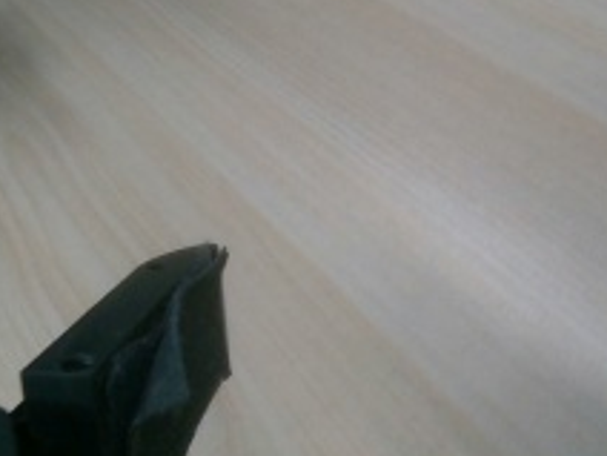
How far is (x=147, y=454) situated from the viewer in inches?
2.98

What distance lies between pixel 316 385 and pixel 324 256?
0.035m

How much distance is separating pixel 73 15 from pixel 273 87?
113 mm

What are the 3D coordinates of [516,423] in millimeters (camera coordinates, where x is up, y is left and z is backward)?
(-43, -46, -130)

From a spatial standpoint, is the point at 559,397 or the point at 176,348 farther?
the point at 559,397

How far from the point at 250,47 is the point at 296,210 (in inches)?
2.94

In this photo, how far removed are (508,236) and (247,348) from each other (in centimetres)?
7.3

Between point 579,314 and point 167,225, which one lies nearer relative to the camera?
point 579,314

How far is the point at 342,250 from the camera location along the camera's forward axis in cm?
16.8

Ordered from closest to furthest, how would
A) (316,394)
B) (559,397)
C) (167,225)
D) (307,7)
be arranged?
(559,397)
(316,394)
(167,225)
(307,7)

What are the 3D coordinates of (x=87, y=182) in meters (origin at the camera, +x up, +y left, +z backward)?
(0.015, 0.070, -0.218)

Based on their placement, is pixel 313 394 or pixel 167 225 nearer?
pixel 313 394

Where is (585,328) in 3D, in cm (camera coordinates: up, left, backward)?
(-2.3, -6.4, -13.4)

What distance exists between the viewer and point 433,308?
0.493 feet

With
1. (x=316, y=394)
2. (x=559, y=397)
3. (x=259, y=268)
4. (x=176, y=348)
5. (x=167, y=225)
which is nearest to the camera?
(x=176, y=348)

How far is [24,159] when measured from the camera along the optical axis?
0.773ft

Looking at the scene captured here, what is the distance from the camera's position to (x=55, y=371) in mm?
68

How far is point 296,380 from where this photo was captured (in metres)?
0.155

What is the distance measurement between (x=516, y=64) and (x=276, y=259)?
0.297ft

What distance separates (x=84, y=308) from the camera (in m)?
0.191

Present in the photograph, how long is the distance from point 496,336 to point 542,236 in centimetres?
2.9

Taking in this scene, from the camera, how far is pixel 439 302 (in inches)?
5.93

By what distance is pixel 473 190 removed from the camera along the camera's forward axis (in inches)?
6.39
